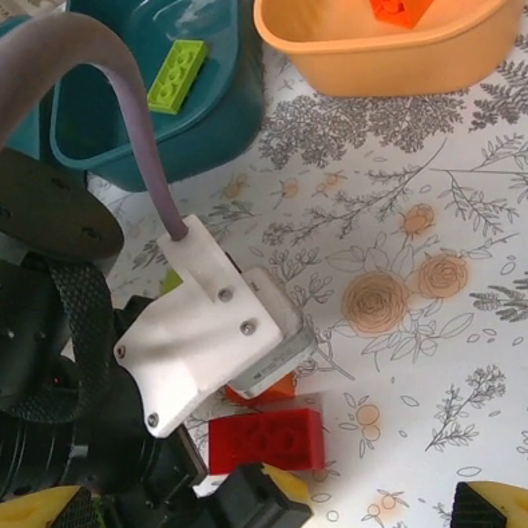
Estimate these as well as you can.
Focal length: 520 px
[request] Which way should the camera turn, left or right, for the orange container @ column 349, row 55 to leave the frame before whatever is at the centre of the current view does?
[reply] left
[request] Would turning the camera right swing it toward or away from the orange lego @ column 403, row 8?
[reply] toward
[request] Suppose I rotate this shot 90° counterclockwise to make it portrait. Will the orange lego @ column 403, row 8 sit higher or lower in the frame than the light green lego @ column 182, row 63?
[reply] higher
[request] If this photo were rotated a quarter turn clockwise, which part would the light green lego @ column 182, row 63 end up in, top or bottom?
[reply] top
